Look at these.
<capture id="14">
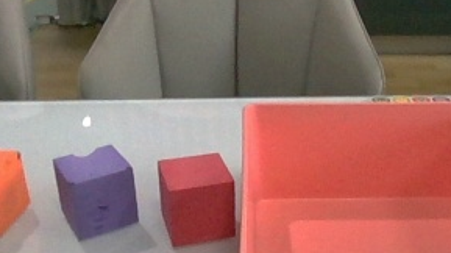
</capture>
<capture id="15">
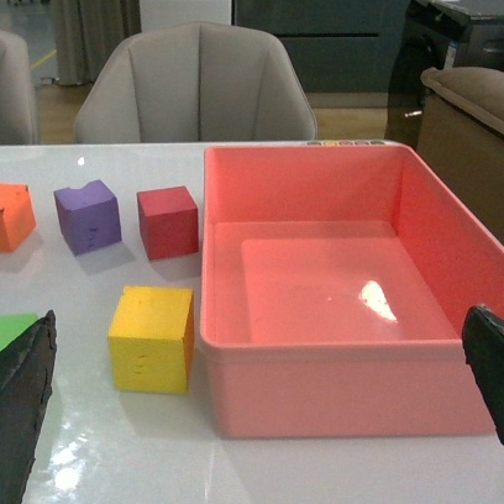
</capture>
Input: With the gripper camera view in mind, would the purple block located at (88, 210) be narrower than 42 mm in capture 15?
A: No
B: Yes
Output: A
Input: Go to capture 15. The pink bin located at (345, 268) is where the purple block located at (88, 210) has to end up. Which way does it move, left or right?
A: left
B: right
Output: B
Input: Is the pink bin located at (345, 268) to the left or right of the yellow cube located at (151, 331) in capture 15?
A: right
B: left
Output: A
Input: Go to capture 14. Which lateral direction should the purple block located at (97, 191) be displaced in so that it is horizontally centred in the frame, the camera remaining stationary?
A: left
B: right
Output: B
